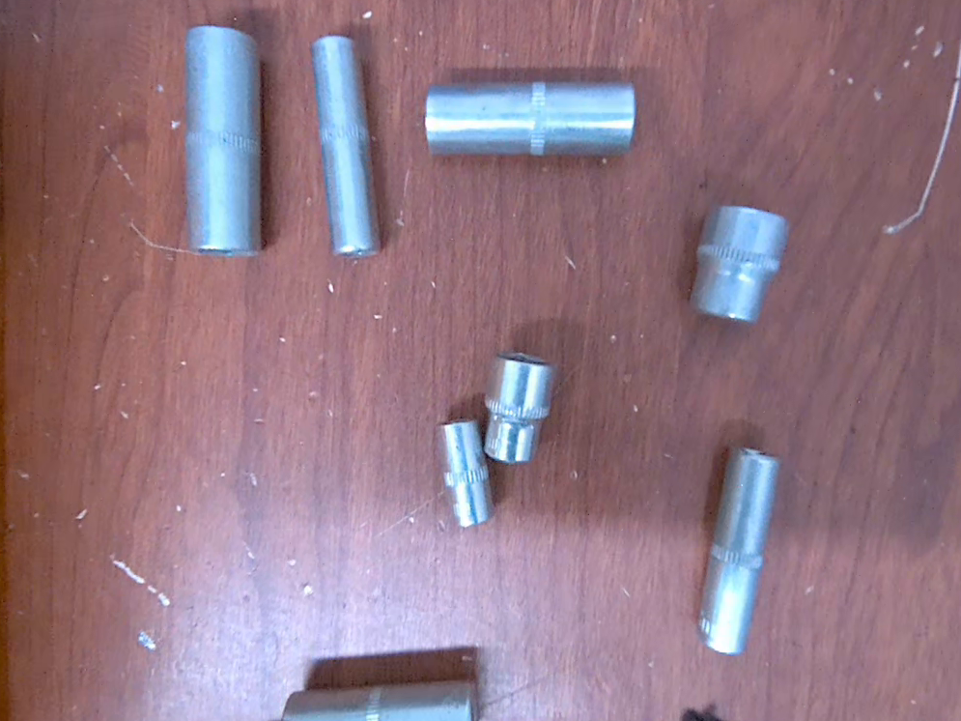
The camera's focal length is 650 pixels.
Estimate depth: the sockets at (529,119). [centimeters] Roughly 14.6 centimeters.
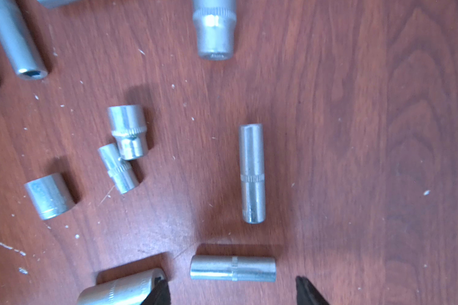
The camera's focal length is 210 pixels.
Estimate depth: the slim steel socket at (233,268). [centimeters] Roughly 10.9 centimeters.
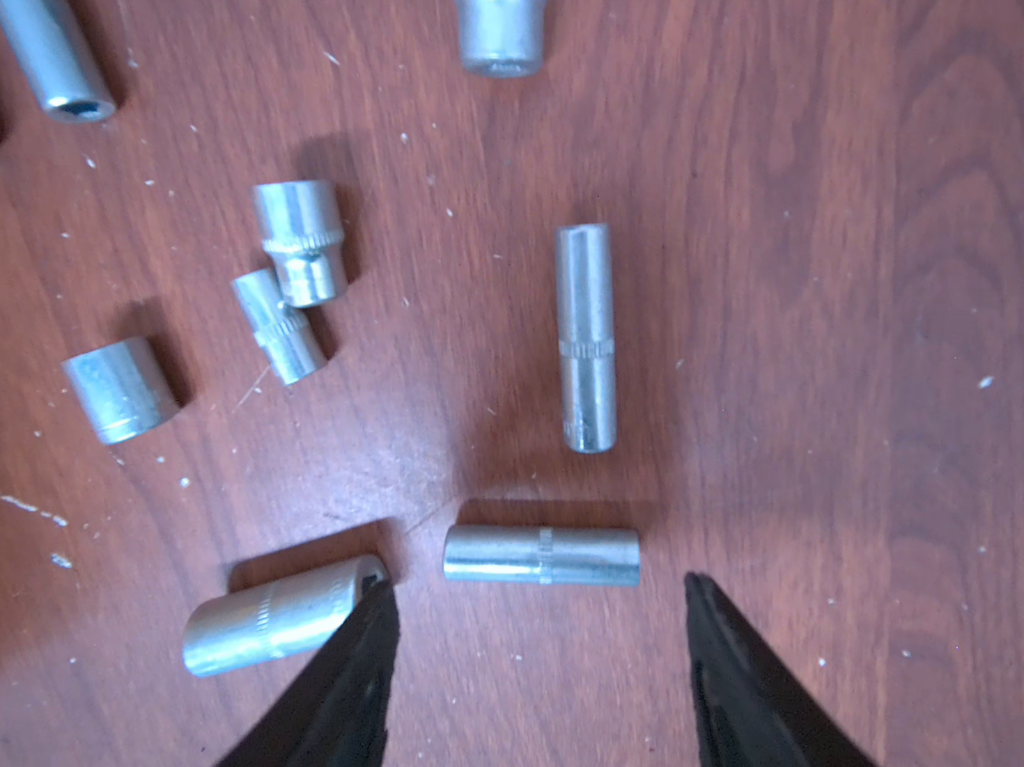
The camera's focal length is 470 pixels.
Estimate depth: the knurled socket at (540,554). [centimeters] Roughly 10.8 centimeters.
